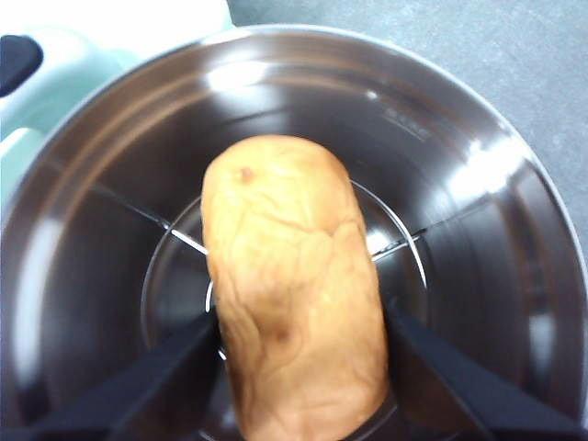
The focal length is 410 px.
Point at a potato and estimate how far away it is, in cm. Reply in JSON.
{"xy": [289, 286], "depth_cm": 9.9}
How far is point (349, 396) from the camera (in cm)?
9.7
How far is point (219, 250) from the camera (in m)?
0.10
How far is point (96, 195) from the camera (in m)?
0.12
